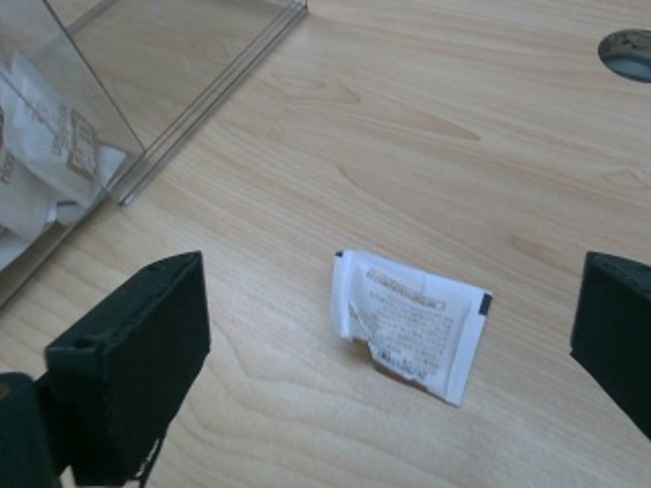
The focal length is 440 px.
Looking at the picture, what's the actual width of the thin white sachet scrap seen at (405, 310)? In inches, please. 2.3
